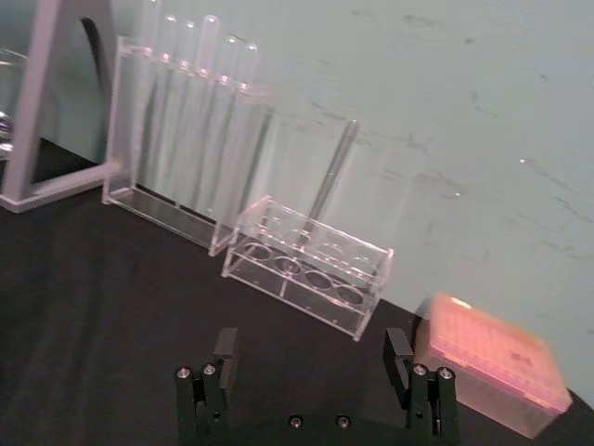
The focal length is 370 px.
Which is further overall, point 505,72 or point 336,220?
point 336,220

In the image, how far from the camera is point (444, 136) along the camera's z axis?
35.4 centimetres

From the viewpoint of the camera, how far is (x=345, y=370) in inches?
12.73

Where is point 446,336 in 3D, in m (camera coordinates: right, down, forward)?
(0.136, 0.102, 0.326)

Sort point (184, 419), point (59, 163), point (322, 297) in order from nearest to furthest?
point (184, 419)
point (322, 297)
point (59, 163)

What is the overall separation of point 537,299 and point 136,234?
16.98 inches

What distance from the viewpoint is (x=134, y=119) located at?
1.348ft

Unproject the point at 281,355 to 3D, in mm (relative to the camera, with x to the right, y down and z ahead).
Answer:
(-11, 114, 315)

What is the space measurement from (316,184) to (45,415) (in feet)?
1.013

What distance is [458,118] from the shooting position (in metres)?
0.345

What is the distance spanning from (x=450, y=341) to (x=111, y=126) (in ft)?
1.317

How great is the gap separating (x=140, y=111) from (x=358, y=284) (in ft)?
1.036

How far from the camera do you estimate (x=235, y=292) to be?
14.42 inches

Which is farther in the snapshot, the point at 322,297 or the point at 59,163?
the point at 59,163

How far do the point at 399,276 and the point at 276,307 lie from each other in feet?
0.497

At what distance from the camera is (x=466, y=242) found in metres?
0.382

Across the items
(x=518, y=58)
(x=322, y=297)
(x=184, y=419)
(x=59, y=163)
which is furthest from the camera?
(x=59, y=163)

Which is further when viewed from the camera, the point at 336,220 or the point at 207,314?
the point at 336,220

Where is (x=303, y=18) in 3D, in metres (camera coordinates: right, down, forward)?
(0.009, -0.204, 0.361)

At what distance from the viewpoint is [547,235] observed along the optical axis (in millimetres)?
354

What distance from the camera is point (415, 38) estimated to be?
33.5 cm

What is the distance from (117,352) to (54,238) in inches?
6.08

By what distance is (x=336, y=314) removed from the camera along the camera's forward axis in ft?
1.243
